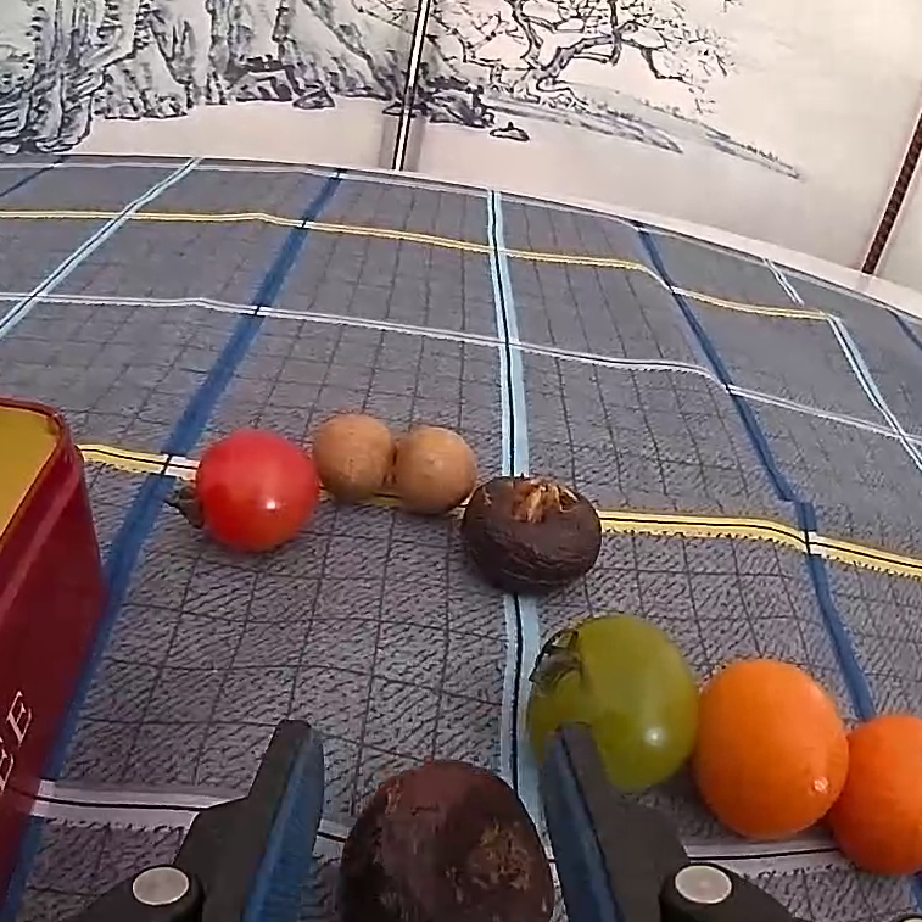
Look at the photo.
Q: Would a gripper starting at the right edge of the image have more or less risk of hitting the red tomato near [257, 485] than one at the left edge?
A: less
Q: Sweeping across the image from its right edge, which of the green tomato near [615, 677] or the dark fruit near [446, 875] would the gripper draw level with first?
A: the green tomato
Q: If the camera image were flipped horizontally, on which side of the green tomato near [615, 677] would the red tomato near [257, 485] appear, left or right?
A: right
Q: Reading the picture downward from its upper edge, which comes last, the green tomato near [615, 677] or the red tomato near [257, 485]?
A: the green tomato
Q: Suppose the picture is drawn on a screen starting at its bottom row. Which shows up first, the dark fruit near [446, 875] or the red tomato near [257, 485]?
A: the dark fruit
